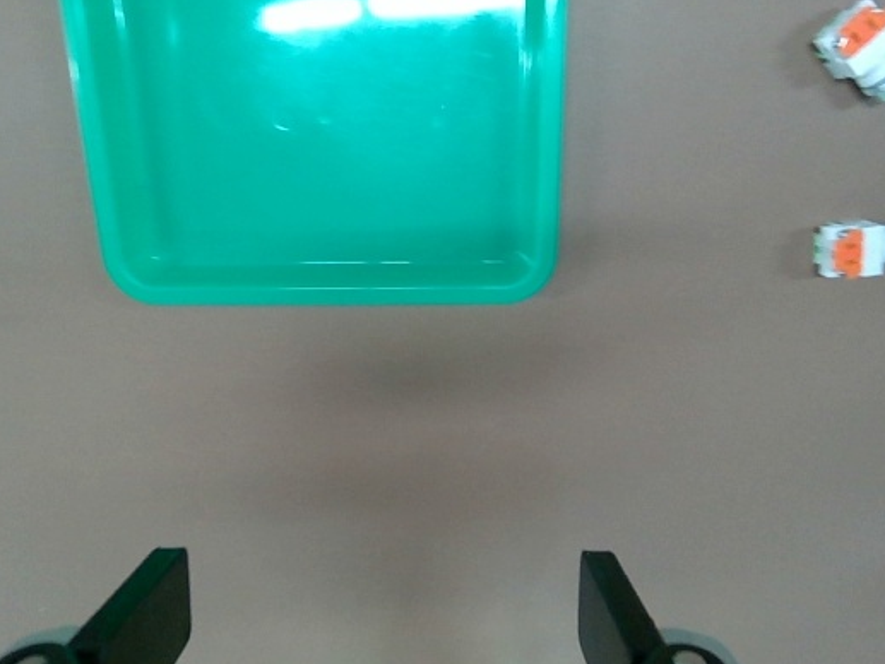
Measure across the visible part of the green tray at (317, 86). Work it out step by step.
Real size ≈ 33.2 cm
Edges: (77, 104), (562, 99)
Size in pixels = sqrt((562 - 77)^2 + (104 - 99)^2) = 485 px
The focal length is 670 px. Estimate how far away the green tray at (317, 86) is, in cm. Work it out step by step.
Distance = focal length * real size / size in pixels = 670 * 33.2 / 485 = 45.9 cm
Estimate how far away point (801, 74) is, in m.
0.458
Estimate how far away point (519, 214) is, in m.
0.492
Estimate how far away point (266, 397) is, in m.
0.545
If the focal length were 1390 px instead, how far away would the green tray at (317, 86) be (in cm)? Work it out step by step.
Distance = focal length * real size / size in pixels = 1390 * 33.2 / 485 = 95.2 cm
